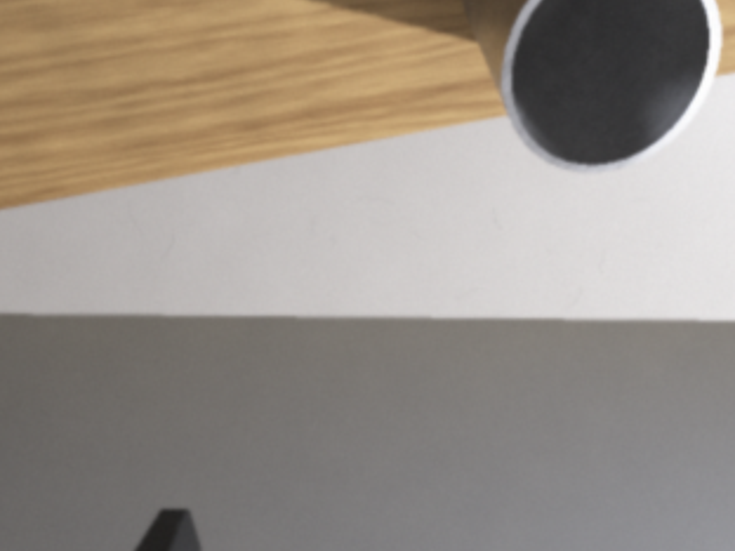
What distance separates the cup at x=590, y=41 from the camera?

0.350 m.

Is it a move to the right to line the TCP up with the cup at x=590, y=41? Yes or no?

Yes.

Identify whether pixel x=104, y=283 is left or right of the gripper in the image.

Left.

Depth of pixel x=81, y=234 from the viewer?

0.368 m.

